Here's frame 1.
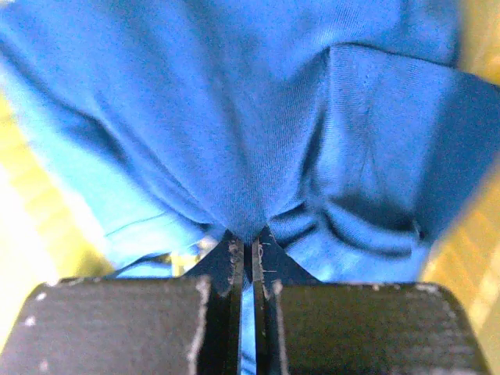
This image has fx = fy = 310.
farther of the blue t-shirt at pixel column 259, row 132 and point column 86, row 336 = The blue t-shirt at pixel column 259, row 132.
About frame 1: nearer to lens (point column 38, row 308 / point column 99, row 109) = Point column 38, row 308.
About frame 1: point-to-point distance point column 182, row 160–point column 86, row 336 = 114 mm.
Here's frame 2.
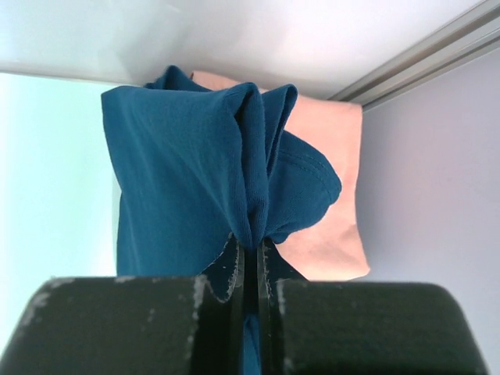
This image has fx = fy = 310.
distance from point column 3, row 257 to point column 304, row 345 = 377 mm.
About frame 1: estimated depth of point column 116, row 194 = 165 mm.
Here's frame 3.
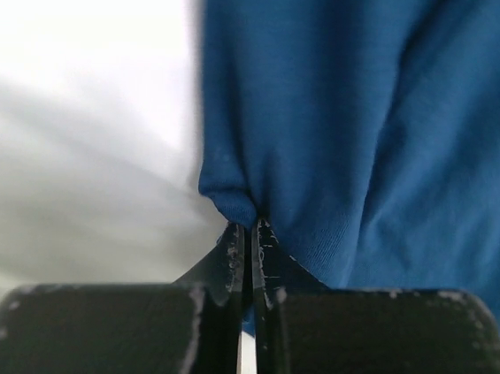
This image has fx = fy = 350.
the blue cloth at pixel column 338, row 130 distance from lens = 130 mm.
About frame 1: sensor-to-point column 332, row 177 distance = 146 mm.
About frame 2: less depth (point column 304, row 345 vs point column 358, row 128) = Point column 304, row 345.
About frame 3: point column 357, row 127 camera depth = 128 mm.
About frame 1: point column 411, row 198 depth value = 154 mm.
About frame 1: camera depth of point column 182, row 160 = 142 mm.
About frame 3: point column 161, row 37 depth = 112 mm.
